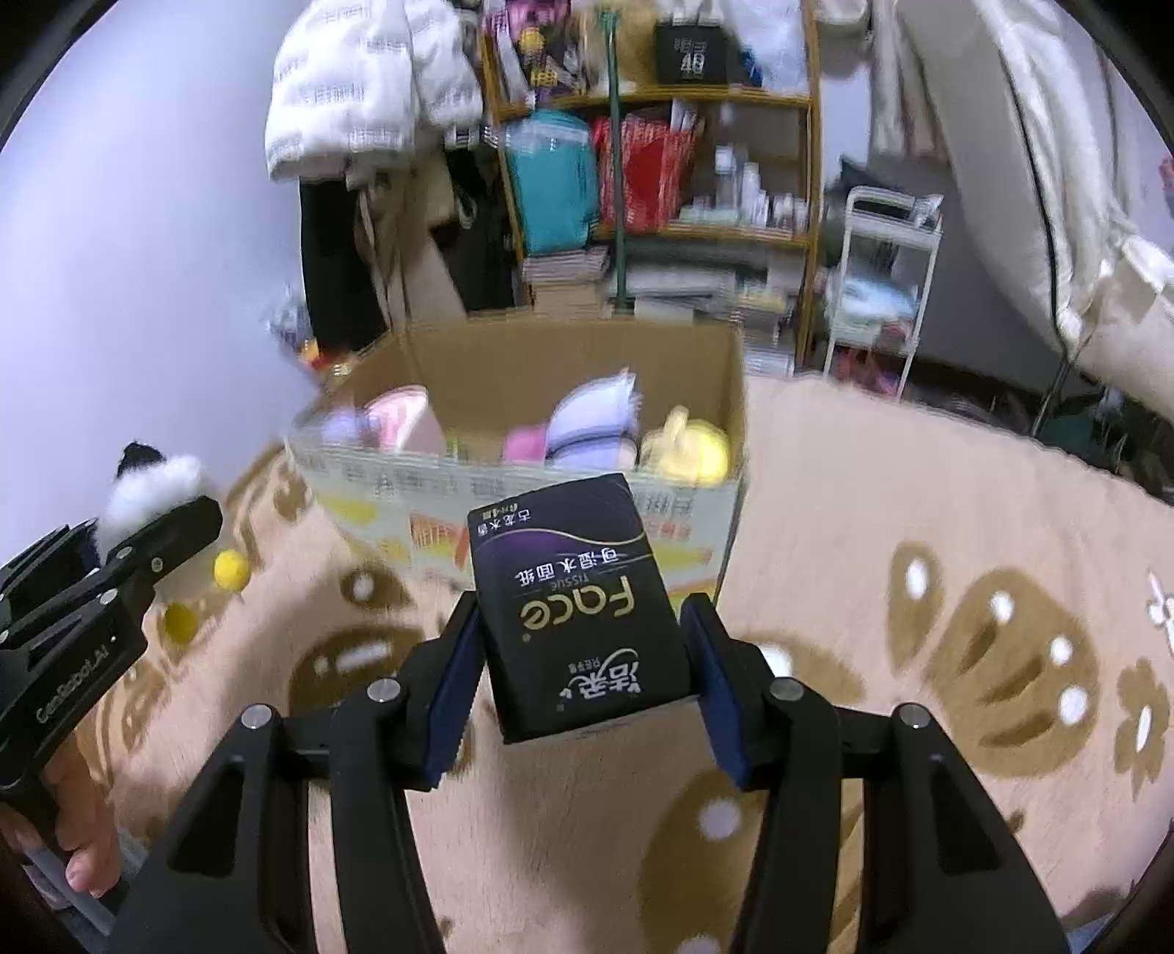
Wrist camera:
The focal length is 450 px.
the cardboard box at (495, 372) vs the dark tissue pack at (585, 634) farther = The cardboard box
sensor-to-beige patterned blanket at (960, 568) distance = 228 mm
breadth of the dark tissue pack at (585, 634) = 43 mm
